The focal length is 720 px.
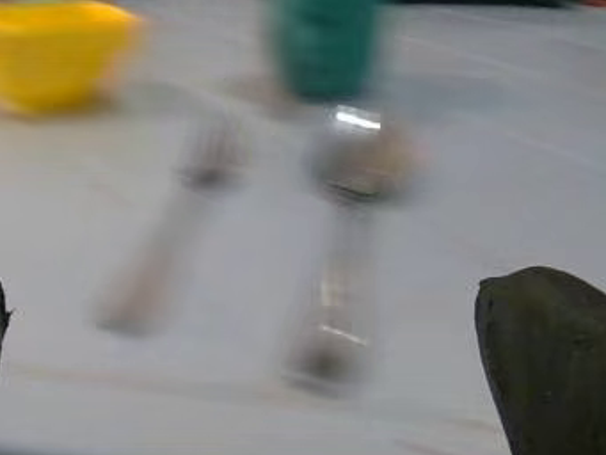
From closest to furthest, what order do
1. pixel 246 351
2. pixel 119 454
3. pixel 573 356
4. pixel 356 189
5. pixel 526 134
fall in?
pixel 573 356 < pixel 119 454 < pixel 246 351 < pixel 356 189 < pixel 526 134

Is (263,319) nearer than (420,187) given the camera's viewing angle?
Yes

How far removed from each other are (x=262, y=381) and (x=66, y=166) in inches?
8.11

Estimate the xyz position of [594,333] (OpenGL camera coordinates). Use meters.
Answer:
(0.030, -0.011, -0.079)

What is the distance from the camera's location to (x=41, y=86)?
1.434 feet

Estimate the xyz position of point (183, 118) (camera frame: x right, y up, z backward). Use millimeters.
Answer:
(-72, 65, -433)

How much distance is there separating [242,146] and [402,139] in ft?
0.28

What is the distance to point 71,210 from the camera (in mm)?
315

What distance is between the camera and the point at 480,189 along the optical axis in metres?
0.34

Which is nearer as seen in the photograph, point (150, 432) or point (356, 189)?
point (150, 432)

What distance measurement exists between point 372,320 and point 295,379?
0.04 metres

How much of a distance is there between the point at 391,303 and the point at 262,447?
81mm

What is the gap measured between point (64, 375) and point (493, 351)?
0.482 ft

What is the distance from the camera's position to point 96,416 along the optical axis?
0.19 meters

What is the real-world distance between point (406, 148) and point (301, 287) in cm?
15.1

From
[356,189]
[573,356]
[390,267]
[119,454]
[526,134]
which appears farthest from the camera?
[526,134]

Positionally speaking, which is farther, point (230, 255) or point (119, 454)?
point (230, 255)

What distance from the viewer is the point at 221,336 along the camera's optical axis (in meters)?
0.23

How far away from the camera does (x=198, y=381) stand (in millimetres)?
209

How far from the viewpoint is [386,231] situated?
0.974 feet

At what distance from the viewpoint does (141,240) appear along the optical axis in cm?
28.8

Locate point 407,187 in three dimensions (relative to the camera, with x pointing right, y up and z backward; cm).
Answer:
(4.7, 1.8, -33.9)

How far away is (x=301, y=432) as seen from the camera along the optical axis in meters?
0.19
